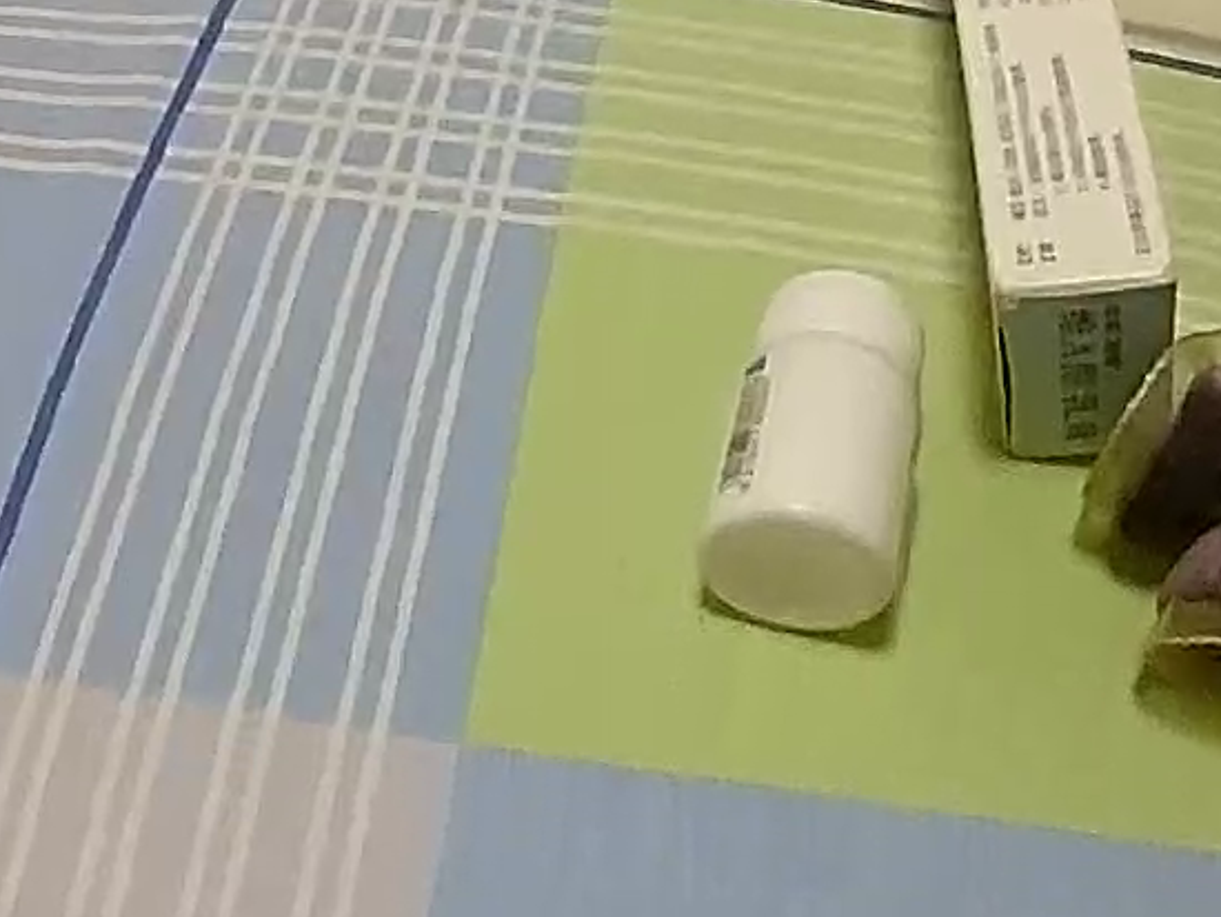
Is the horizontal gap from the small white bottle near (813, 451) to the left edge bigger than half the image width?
yes

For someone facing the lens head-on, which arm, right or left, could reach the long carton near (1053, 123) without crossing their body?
left

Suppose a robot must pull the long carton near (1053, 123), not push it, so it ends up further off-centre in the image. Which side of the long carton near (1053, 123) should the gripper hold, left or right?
right

